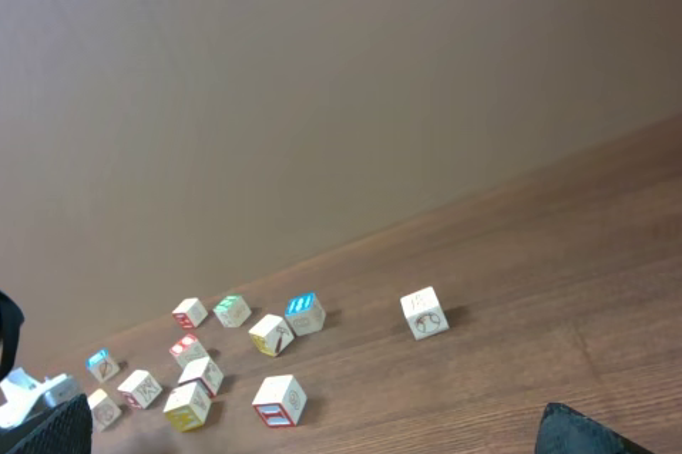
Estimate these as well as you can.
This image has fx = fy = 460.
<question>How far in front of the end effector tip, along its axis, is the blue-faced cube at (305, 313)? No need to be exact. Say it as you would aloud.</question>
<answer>thirty-three centimetres</answer>
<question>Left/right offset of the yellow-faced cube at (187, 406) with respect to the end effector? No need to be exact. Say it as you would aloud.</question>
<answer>left twelve centimetres</answer>
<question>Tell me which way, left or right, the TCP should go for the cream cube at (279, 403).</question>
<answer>left</answer>
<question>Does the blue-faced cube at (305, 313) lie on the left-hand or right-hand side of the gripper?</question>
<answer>left</answer>
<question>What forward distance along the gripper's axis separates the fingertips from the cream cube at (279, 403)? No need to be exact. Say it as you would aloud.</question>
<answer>twenty-one centimetres</answer>
